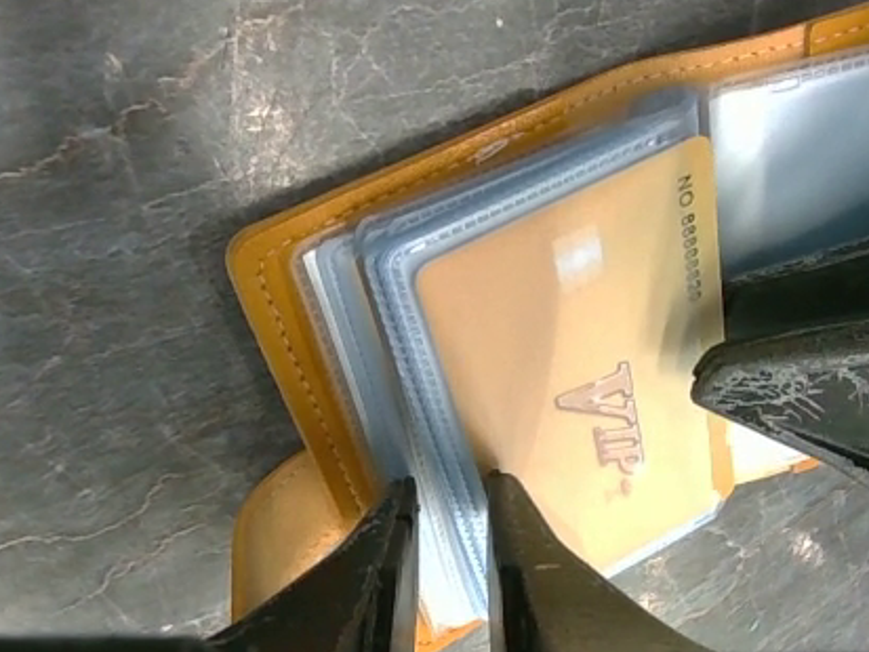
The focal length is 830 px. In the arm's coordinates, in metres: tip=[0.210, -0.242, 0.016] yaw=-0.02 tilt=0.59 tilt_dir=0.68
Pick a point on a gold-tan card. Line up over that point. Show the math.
Gold-tan card: at (577, 316)
Where the gripper would land: (449, 500)
Offset right in the picture ≈ 0.022 m
Offset up in the picture ≈ 0.033 m
Picture right, in the arm's axes = (cos(yaw), sin(yaw)) = (cos(-0.02), sin(-0.02)) = (1.000, -0.020)
Picture up, in the arm's axes = (-sin(yaw), cos(yaw)) = (0.020, 1.000)
Move = offset right × picture right + offset up × picture up = 0.022 × (1.000, -0.020) + 0.033 × (0.020, 1.000) = (0.023, 0.033) m
New position = tip + move = (0.210, -0.242) + (0.023, 0.033) = (0.233, -0.209) m
Length of the move = √(0.023² + 0.033²) = 0.040 m
Lined up before moving (within 0.02 m)? 0.040 ≥ 0.02, so no
